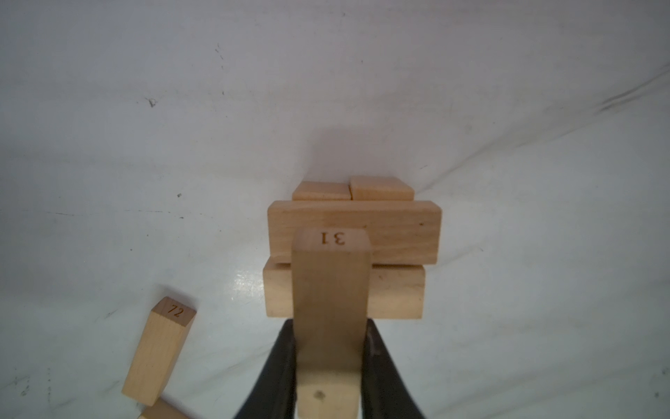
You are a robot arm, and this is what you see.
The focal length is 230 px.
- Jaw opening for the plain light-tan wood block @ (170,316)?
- About 2.7 centimeters, judging by the image.
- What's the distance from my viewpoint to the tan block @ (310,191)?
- Looks like 11.8 centimeters.
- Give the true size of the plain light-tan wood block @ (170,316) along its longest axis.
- Around 7.8 centimeters long.
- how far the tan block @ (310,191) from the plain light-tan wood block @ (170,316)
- Roughly 12.9 centimeters.
